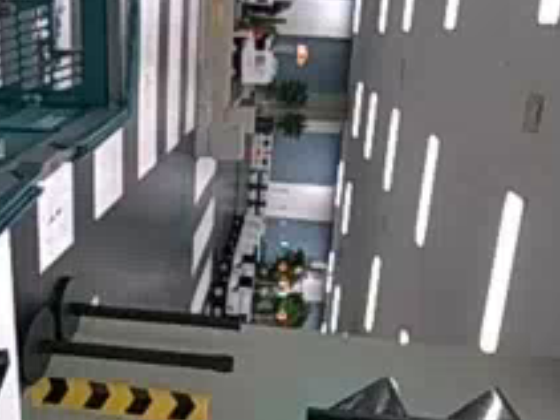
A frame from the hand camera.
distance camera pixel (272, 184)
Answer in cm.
1217.7 cm.
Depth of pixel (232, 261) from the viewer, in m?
10.414 m.
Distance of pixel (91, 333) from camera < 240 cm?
No.
